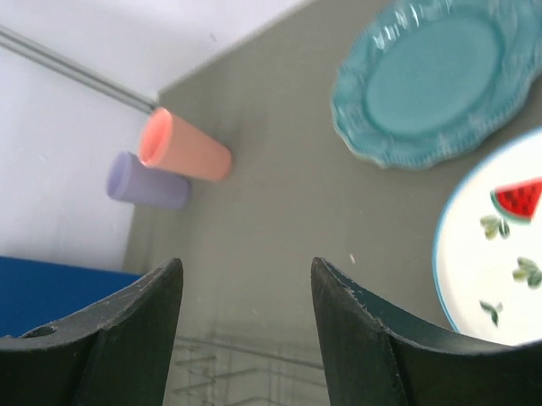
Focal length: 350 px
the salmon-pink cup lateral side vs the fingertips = left
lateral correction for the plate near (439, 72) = right
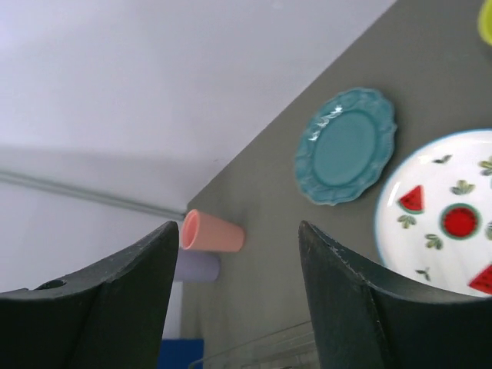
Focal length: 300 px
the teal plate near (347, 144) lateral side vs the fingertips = right
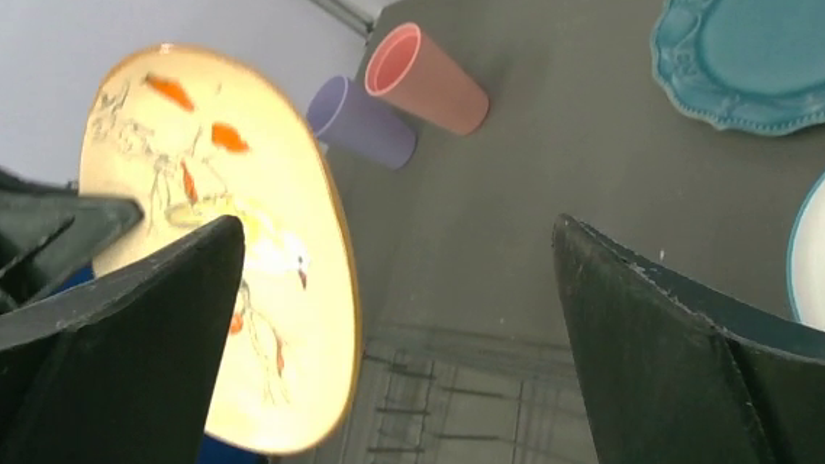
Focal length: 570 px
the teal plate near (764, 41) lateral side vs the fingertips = right
